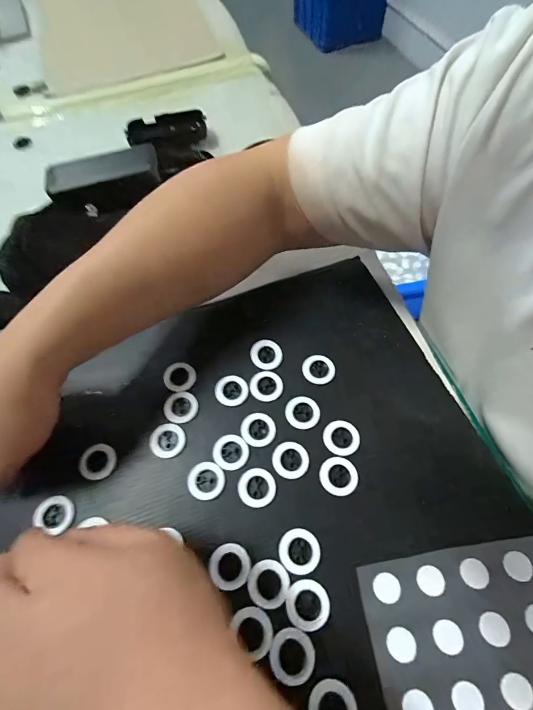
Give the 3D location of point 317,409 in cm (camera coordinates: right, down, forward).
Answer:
(4.4, 4.7, 28.4)

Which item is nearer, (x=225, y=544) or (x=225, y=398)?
(x=225, y=544)

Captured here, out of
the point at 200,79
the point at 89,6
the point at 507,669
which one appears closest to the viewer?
the point at 507,669

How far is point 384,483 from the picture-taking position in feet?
0.898

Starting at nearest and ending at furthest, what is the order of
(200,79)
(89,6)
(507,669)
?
1. (507,669)
2. (200,79)
3. (89,6)

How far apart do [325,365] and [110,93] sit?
604 mm

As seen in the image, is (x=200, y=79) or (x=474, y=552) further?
(x=200, y=79)

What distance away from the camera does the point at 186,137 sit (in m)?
0.490

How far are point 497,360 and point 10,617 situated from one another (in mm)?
330

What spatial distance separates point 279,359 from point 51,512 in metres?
0.222

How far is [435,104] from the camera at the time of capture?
0.198m

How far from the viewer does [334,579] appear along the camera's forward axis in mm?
231

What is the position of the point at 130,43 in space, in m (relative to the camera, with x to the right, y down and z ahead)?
(-0.383, -0.880, 0.928)

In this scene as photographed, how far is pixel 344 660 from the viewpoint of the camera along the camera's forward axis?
21.0 cm

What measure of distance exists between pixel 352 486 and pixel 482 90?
0.265 meters

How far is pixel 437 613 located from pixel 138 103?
743 mm

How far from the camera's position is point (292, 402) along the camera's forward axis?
0.288 metres

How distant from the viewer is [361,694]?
20.1cm

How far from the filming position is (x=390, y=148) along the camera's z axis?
214mm

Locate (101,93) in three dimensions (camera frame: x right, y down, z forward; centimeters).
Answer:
(-27.7, -44.0, 55.3)

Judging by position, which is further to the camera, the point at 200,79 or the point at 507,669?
the point at 200,79

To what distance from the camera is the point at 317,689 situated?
204 mm

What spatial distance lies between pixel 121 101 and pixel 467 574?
75.5 centimetres
